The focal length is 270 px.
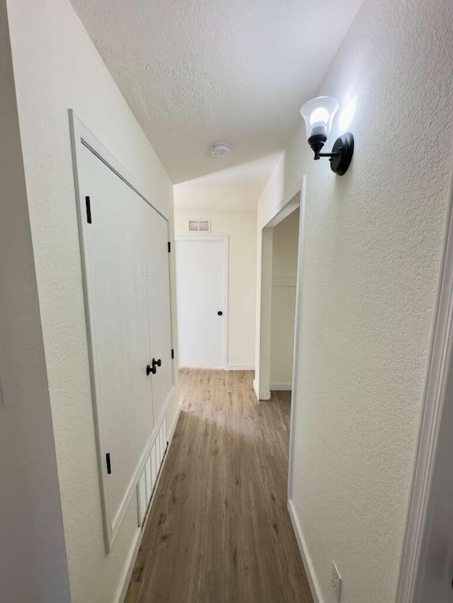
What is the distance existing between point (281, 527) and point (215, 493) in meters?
0.49

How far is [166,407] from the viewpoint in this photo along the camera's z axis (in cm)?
222

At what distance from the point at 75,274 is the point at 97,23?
34.5 inches

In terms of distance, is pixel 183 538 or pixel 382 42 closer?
pixel 382 42

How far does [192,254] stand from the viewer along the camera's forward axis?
404 cm

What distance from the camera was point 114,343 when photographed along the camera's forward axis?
3.87 ft

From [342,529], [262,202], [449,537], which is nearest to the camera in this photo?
[449,537]

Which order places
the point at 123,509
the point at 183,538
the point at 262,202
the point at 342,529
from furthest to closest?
the point at 262,202 > the point at 183,538 > the point at 123,509 > the point at 342,529

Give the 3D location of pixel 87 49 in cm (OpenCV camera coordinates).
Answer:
(-51, -91, 101)

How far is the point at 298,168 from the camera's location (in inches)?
64.5

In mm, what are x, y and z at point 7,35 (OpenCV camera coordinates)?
(-513, -620, 647)

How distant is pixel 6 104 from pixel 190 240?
3.38 metres

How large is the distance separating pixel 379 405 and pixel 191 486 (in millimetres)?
1691

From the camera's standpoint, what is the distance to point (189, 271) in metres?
4.06

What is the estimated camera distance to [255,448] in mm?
2349

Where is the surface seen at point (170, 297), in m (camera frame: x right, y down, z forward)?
(-0.53, -0.03, 2.49)

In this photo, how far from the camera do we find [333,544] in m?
1.04

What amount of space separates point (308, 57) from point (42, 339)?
1446 mm

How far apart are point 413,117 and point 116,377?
134cm

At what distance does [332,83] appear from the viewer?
1.17 meters

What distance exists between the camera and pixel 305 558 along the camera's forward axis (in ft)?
4.41

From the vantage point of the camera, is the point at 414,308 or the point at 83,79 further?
the point at 83,79

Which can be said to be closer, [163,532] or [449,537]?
[449,537]
